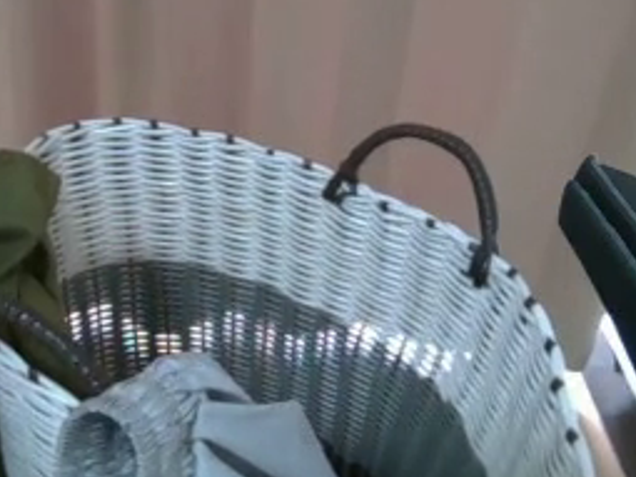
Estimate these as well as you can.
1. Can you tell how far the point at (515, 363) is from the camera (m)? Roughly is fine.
0.56 m
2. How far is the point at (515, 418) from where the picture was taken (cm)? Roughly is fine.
55 cm
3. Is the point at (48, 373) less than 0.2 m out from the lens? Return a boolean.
false
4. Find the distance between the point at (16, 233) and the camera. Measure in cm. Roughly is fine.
44 cm
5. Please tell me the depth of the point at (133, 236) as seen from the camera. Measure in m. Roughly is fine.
0.73 m
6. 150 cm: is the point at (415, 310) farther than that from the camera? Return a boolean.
false
